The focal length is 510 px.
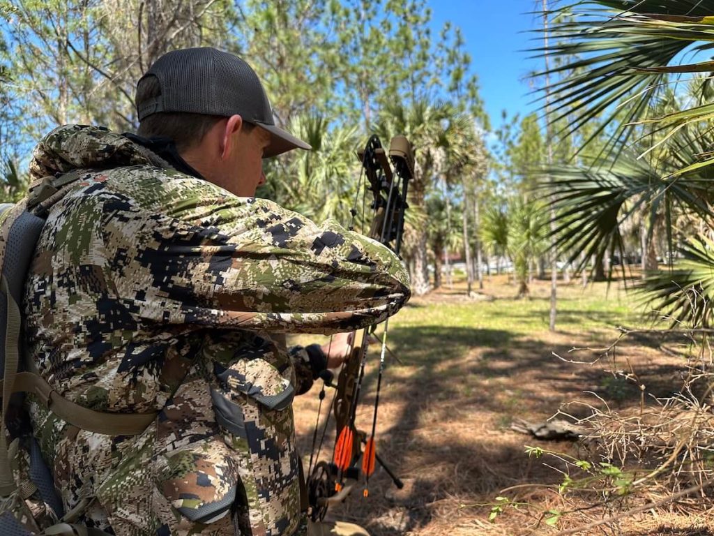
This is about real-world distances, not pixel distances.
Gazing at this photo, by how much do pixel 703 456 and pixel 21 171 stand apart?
9346 millimetres

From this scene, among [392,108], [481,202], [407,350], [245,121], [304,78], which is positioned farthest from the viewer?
[481,202]

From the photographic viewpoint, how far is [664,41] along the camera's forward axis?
8.14ft

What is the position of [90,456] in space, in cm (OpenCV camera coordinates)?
(-58, 41, 110)

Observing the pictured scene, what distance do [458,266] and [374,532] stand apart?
194 ft

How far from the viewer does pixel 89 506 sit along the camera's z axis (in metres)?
1.12

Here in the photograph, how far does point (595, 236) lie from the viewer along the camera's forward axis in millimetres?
4324

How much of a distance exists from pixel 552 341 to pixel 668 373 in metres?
2.98

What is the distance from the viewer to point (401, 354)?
803cm

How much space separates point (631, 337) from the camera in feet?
28.2

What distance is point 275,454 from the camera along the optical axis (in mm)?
1179

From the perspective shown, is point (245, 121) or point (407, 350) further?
point (407, 350)

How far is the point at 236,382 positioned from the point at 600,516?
1.87 m

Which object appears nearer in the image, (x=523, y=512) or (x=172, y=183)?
(x=172, y=183)

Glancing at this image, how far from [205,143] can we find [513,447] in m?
3.43

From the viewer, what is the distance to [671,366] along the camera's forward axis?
6.04m

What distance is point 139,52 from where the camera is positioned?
6.66 meters

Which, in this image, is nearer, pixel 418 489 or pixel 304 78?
pixel 418 489

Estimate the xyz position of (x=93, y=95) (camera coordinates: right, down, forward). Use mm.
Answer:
(-4766, -3117, 9180)

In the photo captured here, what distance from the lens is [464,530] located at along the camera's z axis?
8.65 ft

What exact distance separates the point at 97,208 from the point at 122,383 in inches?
14.4

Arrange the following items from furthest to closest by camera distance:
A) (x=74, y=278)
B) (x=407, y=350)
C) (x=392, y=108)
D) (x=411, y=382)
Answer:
(x=392, y=108)
(x=407, y=350)
(x=411, y=382)
(x=74, y=278)

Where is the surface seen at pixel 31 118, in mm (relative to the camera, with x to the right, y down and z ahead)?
(-6218, -2839, 9695)
